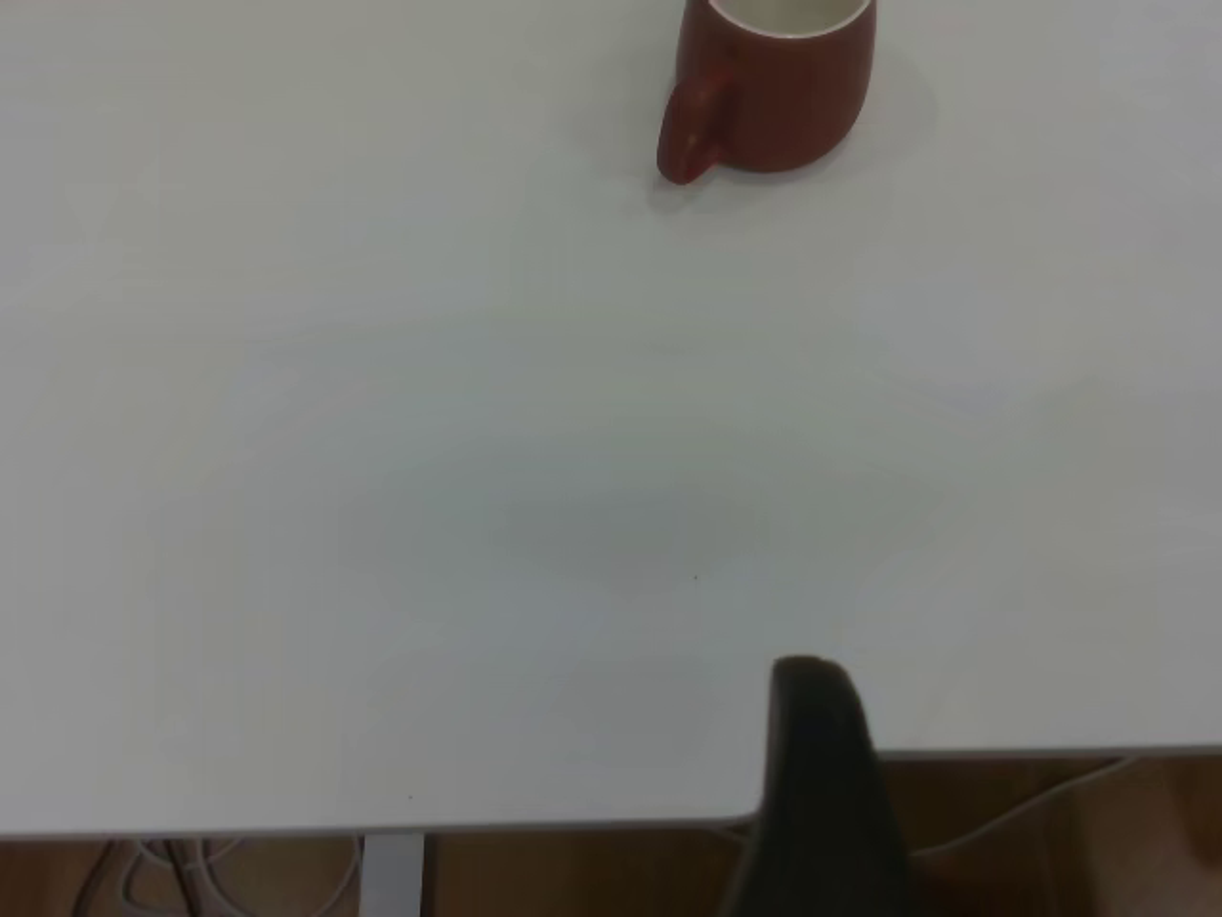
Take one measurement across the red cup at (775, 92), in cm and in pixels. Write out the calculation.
True size ≈ 9.2 cm
Opposite edges: (673, 92), (865, 92)
Apparent size = 865 - 673 = 192 px
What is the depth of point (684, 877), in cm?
130.0
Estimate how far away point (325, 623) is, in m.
0.484
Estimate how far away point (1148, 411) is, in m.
0.523
